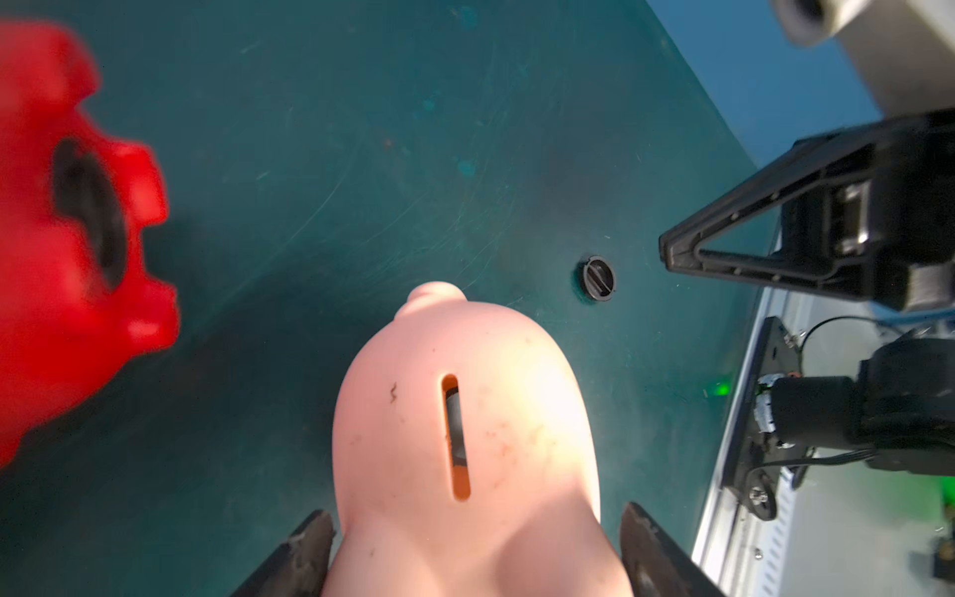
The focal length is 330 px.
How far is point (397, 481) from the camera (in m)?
0.091
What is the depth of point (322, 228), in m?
0.181
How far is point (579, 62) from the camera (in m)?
0.290
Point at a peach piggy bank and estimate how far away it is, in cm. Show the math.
Location: (465, 463)
Edge pixels: (333, 439), (592, 439)
Apparent size = 592 - 333 = 259 px
Real size ~ 8.0 cm
Distance from the camera = focal length * real size / apparent size = 330 * 8.0 / 259 = 10.2 cm
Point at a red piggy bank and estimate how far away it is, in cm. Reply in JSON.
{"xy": [87, 312], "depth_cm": 9.5}
